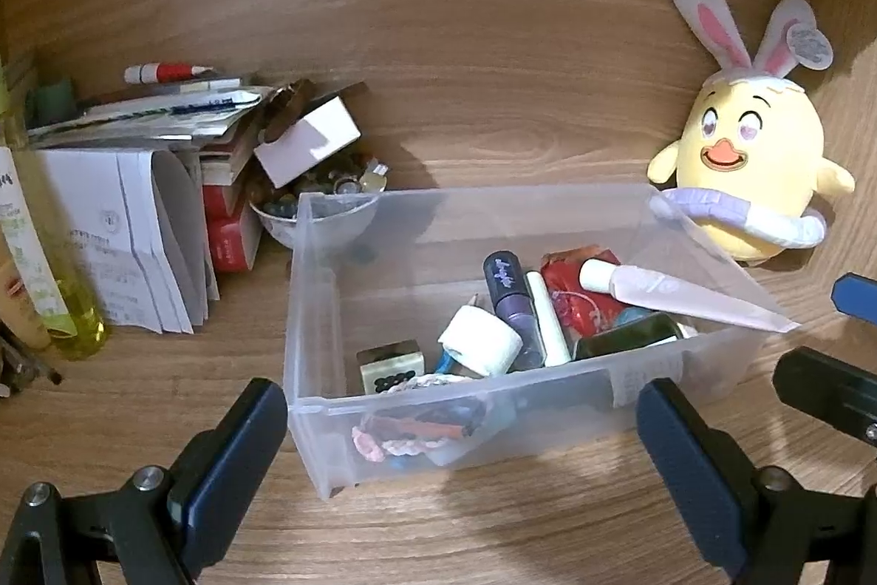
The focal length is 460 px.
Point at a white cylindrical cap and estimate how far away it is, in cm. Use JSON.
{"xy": [482, 340], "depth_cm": 23.5}
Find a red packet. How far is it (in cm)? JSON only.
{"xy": [574, 291], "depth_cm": 29.7}
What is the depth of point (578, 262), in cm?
31.4
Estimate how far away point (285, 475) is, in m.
0.198
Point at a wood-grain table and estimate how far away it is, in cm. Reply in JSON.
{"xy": [434, 579], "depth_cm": 16.3}
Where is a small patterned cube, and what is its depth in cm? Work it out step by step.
Pixel: (391, 366)
Endpoints: (359, 374), (423, 356)
Size in pixels = √((423 - 359)² + (374 - 356)²) = 66 px
Physical size ≈ 3.5 cm
Distance from the camera = focal length · physical size / size in pixels = 460 · 3.5 / 66 = 24.4 cm
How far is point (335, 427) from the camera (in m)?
0.158
